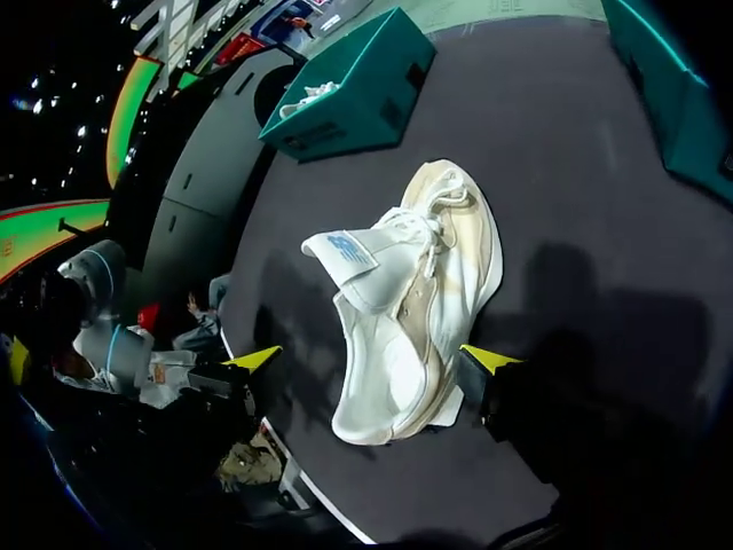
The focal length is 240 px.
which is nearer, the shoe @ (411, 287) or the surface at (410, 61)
the shoe @ (411, 287)
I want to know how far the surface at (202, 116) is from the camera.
163.1 cm
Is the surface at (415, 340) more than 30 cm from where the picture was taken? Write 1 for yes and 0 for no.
0
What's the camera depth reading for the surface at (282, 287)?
49.8 cm
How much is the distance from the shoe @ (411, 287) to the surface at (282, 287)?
40.2 cm
